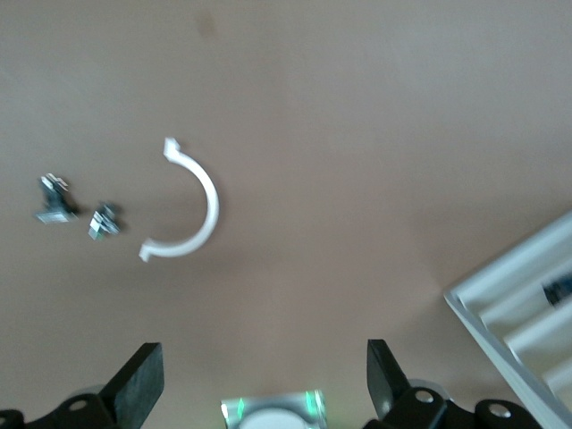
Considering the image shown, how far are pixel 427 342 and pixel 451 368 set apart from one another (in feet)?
0.250

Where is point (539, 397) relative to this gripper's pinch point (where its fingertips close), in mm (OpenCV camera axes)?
(284, 133, 212)

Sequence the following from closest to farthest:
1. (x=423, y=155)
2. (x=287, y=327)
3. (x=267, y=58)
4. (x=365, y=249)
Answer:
(x=267, y=58) < (x=423, y=155) < (x=365, y=249) < (x=287, y=327)

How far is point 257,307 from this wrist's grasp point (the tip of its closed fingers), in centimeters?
44.2

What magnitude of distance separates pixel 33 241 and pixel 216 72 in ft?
1.324

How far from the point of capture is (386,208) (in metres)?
0.548

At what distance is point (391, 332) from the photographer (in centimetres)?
61.1

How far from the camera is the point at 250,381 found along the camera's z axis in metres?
0.637

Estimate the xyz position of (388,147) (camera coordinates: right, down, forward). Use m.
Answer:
(0.150, -0.106, 0.522)

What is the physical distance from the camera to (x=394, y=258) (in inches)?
22.52

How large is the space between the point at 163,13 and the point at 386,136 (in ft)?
1.173

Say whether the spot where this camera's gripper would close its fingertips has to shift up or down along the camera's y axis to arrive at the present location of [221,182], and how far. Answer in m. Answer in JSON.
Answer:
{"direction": "up", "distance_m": 0.117}

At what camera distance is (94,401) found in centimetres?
10.6

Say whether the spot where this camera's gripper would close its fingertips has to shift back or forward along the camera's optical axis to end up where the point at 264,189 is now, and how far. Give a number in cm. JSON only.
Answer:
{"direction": "forward", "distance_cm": 37.4}

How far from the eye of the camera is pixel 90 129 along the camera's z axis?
51.1cm

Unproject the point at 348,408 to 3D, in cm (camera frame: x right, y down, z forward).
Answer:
(11.3, 36.4, 65.7)

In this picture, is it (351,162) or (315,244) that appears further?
(315,244)

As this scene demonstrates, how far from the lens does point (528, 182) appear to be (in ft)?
1.763

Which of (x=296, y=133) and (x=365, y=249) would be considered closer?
(x=296, y=133)

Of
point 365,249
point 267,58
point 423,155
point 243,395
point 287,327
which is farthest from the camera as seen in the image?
point 243,395

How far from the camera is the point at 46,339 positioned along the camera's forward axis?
610 mm

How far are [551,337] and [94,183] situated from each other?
67.0 centimetres

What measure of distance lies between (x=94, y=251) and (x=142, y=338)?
175 mm

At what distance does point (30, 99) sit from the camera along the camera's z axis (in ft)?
1.635

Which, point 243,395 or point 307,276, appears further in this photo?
point 243,395

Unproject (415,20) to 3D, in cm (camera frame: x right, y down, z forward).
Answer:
(17.4, -27.4, 47.4)

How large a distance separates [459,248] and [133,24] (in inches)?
23.45
